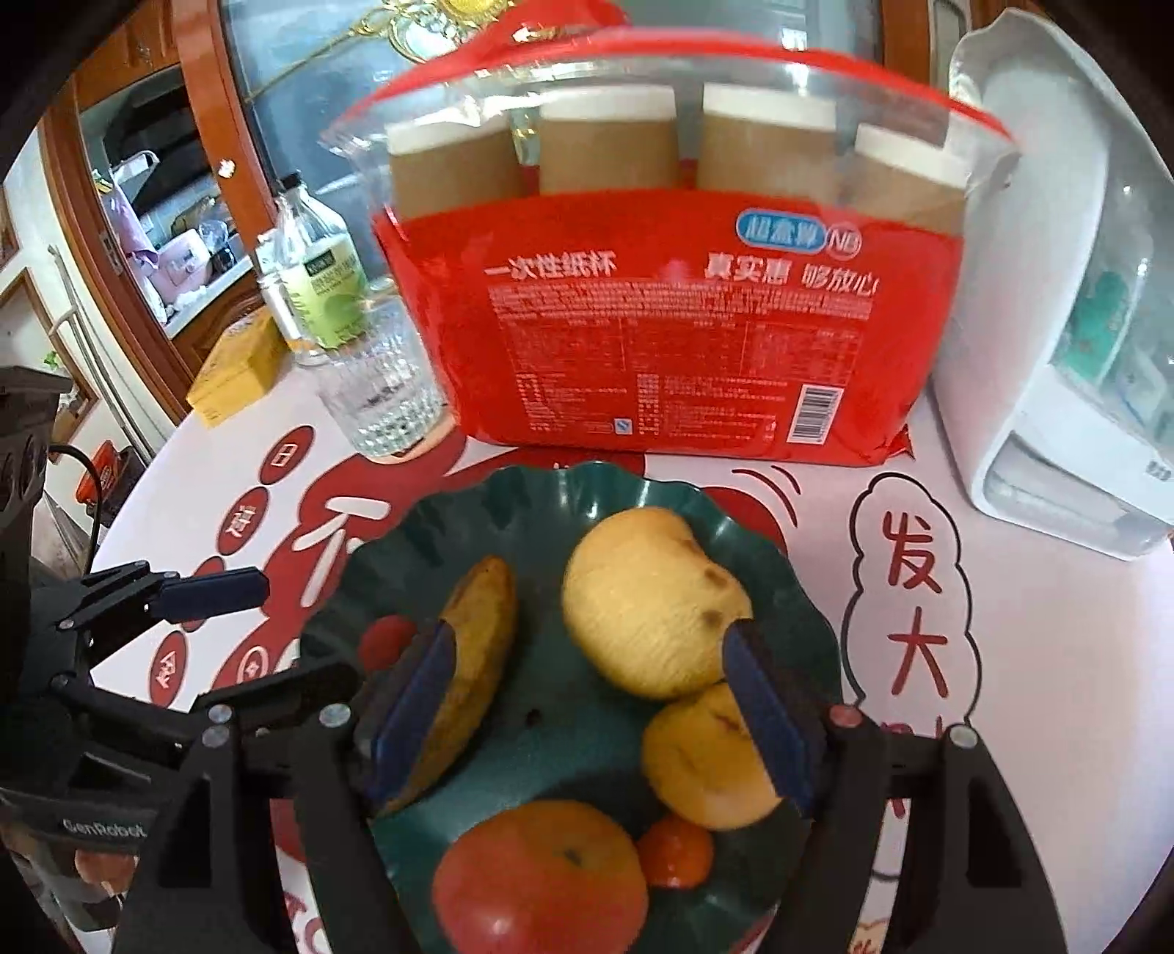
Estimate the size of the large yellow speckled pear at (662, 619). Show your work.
Real size: about 6.6 cm
Endpoints: (587, 534), (717, 680)
Apparent size = sqrt((717 - 587)^2 + (680 - 534)^2) = 195 px
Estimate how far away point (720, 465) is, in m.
0.24
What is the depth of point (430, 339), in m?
0.21
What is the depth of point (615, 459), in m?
0.25
